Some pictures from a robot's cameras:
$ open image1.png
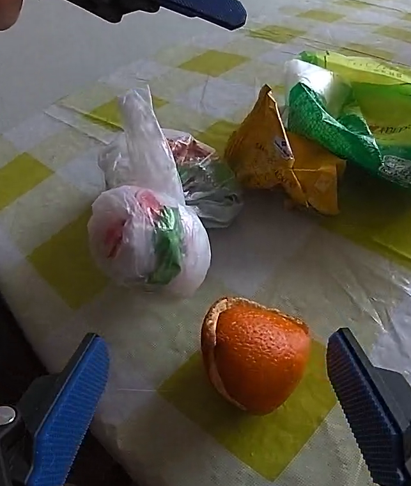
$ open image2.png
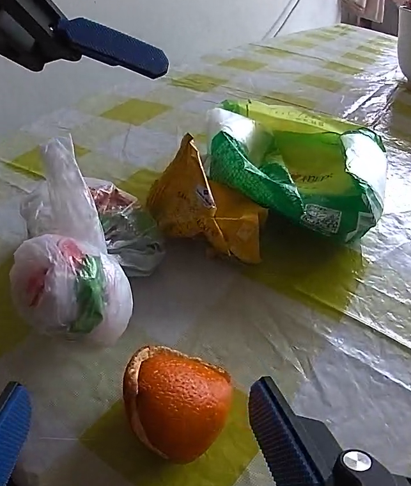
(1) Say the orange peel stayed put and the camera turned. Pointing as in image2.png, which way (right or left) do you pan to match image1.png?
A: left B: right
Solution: A
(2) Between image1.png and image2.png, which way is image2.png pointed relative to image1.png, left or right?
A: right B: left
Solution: A
